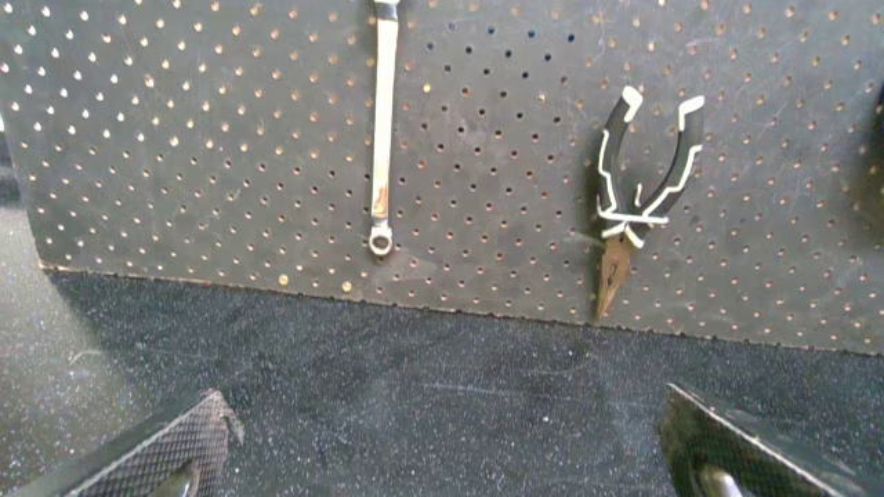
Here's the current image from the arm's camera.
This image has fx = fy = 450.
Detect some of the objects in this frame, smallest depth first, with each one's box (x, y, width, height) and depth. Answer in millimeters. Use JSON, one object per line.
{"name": "black and white pliers", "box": [597, 86, 107, 232], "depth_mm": 308}
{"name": "black pegboard", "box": [0, 0, 884, 352], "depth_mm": 326}
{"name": "silver metal wrench", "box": [369, 0, 30, 257], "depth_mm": 347}

